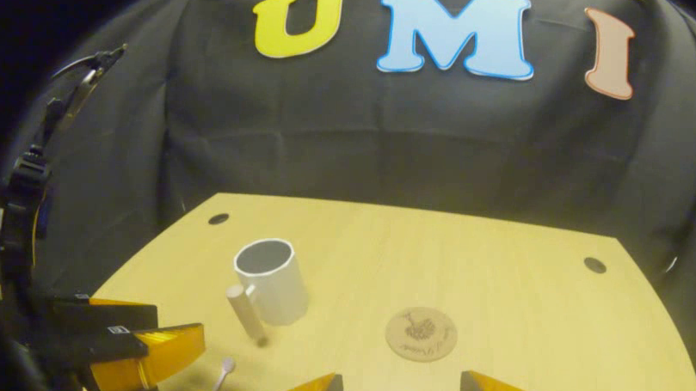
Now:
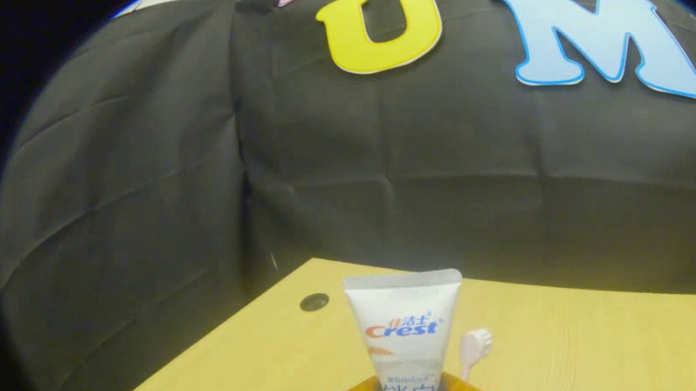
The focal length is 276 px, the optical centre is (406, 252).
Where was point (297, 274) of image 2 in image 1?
[206, 203]
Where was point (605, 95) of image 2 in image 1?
[437, 78]
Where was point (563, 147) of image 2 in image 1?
[398, 112]
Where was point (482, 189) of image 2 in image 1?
[340, 140]
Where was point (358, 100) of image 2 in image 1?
[267, 76]
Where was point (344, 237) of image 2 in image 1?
[243, 177]
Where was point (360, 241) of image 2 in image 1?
[254, 180]
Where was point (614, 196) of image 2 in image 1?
[432, 145]
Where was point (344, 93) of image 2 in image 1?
[258, 70]
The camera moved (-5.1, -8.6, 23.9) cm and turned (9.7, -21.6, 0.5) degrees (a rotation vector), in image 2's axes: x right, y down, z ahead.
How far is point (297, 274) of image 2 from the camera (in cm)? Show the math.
Match in image 1: (206, 203)
Lens distortion: too large to triangulate
Depth by eye ≈ 59.6 cm
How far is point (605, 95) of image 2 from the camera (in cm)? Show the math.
Match in image 1: (437, 78)
Lens distortion: too large to triangulate
Depth by eye ≈ 27.8 cm
